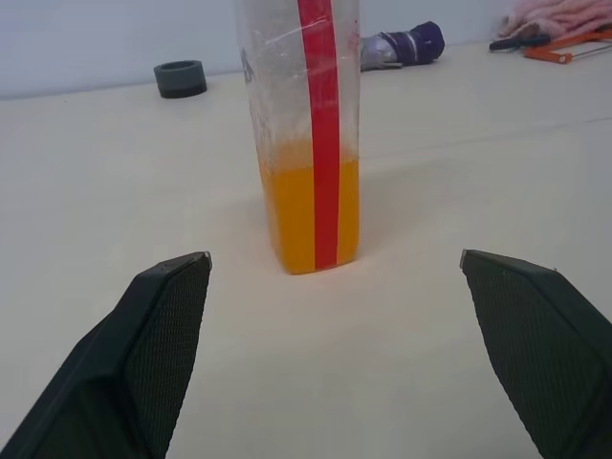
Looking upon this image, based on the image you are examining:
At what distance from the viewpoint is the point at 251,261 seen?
0.690ft

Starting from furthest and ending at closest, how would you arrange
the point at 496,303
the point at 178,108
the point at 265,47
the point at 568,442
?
the point at 178,108, the point at 265,47, the point at 496,303, the point at 568,442

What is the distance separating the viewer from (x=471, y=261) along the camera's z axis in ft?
0.326

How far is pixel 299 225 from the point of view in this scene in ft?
0.607

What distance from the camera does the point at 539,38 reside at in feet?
1.887

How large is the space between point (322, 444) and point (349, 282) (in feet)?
0.267

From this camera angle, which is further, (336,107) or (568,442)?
(336,107)

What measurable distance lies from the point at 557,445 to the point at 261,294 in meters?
0.139

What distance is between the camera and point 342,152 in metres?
0.172

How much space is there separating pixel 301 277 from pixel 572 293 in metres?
0.138

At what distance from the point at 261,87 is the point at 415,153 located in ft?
0.597

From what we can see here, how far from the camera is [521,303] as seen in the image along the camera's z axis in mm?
77

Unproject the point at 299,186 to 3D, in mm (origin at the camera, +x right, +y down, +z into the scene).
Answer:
(-4, -20, 176)

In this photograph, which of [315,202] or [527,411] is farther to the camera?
[315,202]

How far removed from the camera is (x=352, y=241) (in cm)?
19.7

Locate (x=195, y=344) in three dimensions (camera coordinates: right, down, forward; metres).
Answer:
(-0.027, 0.027, 0.091)

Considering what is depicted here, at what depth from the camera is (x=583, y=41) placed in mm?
603

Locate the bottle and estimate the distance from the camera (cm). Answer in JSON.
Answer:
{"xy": [304, 134], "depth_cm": 16.5}
